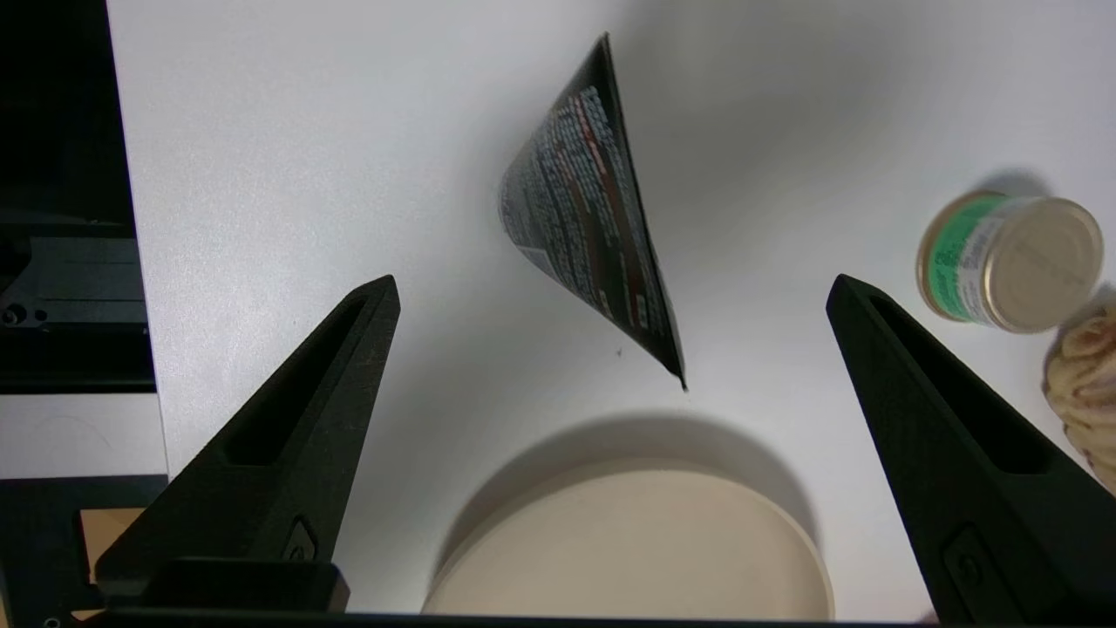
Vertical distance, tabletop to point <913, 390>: 17.6 cm.
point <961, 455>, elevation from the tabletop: 18.9 cm.
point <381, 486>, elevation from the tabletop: 0.0 cm.
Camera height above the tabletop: 25.1 cm.
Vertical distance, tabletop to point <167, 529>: 18.3 cm.
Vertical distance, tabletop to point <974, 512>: 19.4 cm.
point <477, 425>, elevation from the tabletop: 0.0 cm.
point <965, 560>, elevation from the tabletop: 19.3 cm.
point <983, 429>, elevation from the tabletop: 18.5 cm.
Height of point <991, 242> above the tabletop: 3.9 cm.
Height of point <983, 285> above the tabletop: 4.0 cm.
